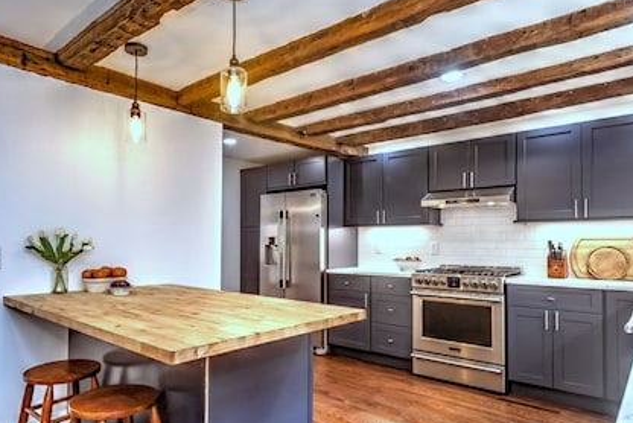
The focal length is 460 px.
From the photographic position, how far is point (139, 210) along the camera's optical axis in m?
3.04

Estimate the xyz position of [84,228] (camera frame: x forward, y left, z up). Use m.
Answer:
(2.76, 1.43, -0.11)

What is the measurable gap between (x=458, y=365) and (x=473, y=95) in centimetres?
218

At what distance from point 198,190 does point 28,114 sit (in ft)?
3.91

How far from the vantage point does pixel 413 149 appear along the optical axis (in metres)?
4.59

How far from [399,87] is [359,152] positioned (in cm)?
194

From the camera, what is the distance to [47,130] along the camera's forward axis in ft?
8.67

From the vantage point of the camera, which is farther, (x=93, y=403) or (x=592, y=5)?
(x=592, y=5)

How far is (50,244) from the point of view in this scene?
2579 mm

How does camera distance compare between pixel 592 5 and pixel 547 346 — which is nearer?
pixel 592 5

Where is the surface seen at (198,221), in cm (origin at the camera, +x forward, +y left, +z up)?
(338, 88, -8)

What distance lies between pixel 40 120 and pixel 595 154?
12.8 ft

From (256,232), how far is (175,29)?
3289 mm

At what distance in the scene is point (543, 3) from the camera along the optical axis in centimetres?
220

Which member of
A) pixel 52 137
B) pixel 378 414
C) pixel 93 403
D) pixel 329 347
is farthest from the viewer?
pixel 329 347

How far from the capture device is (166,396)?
5.98ft

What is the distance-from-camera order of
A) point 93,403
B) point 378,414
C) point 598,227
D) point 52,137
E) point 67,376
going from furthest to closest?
point 598,227
point 378,414
point 52,137
point 67,376
point 93,403

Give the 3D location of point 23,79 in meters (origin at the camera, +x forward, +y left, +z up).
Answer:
(2.56, 1.65, 0.74)

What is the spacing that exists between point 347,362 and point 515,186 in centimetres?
227

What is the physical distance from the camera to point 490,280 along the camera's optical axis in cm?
373

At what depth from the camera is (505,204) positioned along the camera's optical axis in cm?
424

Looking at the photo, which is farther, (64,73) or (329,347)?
(329,347)

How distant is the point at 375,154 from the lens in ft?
16.2
